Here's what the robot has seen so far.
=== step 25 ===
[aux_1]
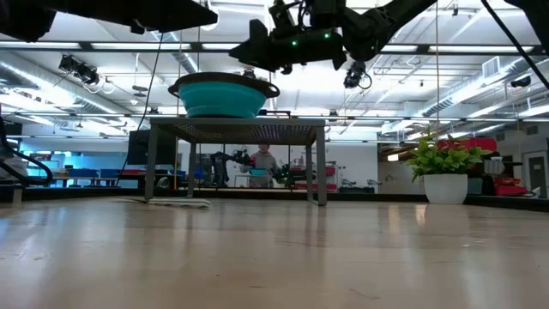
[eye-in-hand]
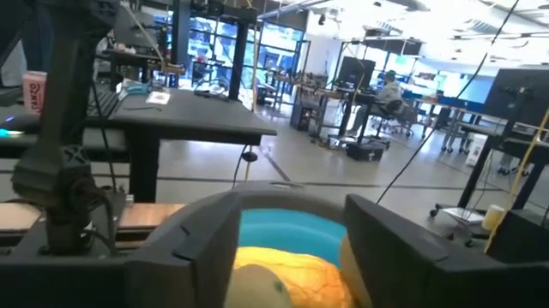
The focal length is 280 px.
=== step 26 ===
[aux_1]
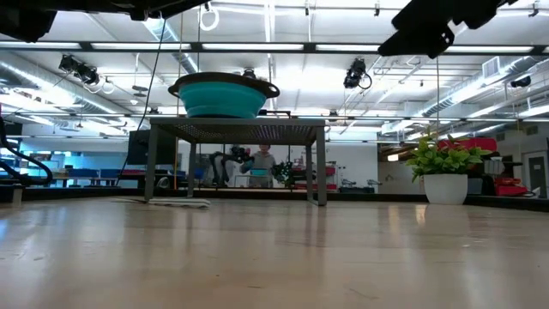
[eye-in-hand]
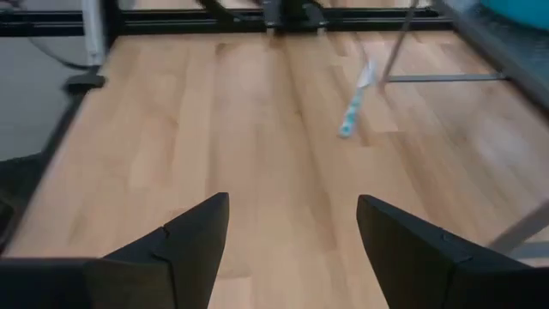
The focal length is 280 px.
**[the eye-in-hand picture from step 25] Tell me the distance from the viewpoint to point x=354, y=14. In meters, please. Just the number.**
5.06

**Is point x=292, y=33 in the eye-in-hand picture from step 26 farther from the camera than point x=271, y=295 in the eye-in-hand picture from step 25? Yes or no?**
yes

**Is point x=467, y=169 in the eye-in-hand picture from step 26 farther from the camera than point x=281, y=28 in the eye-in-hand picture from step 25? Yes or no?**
no

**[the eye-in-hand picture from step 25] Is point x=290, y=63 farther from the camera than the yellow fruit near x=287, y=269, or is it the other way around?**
point x=290, y=63

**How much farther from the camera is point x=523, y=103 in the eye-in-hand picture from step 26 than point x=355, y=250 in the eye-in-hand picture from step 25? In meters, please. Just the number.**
0.36

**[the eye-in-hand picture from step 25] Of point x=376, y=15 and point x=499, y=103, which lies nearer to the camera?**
point x=499, y=103

